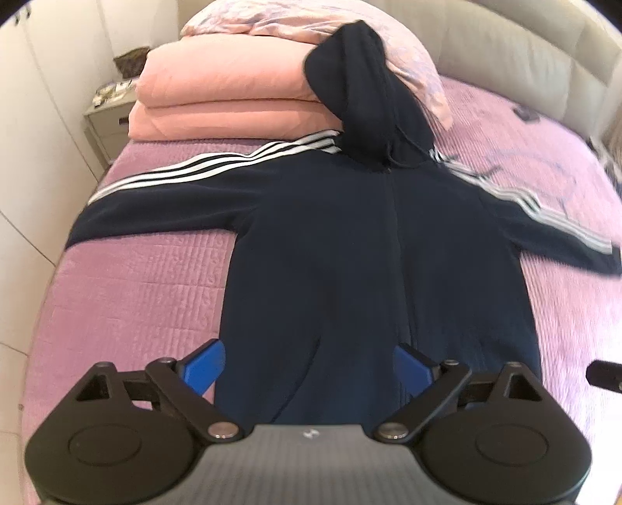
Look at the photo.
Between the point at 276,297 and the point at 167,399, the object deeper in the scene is the point at 276,297.
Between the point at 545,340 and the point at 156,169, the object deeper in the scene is the point at 156,169.
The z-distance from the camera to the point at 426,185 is 51.2 centimeters.
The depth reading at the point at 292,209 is 45.9 centimeters.
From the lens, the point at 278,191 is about 47.7 centimeters away.
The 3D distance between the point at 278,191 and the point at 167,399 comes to 44.3 centimeters.
